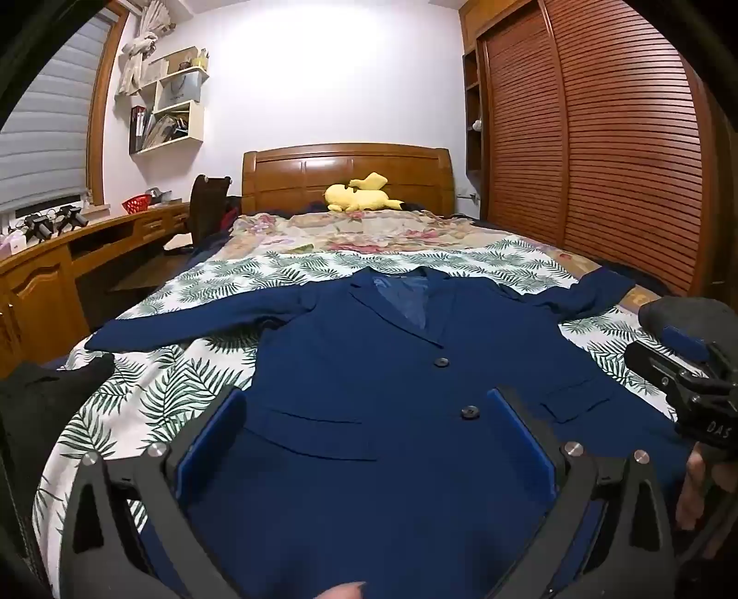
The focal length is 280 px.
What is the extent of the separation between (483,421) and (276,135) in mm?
2040

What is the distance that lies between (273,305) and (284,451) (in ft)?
0.921

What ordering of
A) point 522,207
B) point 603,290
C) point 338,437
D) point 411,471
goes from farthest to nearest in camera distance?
point 522,207
point 603,290
point 338,437
point 411,471

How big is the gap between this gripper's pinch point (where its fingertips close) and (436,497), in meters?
0.128

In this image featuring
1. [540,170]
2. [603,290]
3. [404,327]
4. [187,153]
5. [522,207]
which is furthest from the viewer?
[187,153]

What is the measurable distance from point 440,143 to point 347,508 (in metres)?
2.200

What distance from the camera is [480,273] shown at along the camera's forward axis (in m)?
0.718

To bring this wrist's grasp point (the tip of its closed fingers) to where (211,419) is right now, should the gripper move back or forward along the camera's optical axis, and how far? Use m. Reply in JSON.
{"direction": "back", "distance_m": 0.050}

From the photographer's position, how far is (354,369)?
339mm

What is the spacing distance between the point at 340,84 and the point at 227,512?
7.271 feet

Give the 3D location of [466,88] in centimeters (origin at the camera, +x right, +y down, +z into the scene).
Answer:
(76.0, -167.8, 159.9)

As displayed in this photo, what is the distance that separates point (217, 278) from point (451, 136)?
1.921m

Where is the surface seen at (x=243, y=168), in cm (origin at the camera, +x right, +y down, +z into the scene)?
(-84.4, -94.1, 163.5)

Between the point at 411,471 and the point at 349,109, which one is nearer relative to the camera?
the point at 411,471

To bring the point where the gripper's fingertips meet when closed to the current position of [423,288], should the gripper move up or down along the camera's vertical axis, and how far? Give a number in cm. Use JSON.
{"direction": "up", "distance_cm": 7.3}

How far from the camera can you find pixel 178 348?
367mm

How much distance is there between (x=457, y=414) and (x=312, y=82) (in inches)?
84.60

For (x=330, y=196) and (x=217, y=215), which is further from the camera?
(x=330, y=196)

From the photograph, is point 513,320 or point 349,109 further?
point 349,109

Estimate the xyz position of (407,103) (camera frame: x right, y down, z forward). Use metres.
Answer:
(0.289, -1.466, 1.655)

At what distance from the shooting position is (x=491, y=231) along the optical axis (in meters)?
1.086

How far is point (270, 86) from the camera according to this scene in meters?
1.467

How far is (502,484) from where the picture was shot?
0.171 metres

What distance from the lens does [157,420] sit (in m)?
0.238

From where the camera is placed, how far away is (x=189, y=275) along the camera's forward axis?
0.779 m

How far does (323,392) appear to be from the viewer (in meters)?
0.301

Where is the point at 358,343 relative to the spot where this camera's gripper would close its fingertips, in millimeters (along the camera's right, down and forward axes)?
(-12, 17, 266)
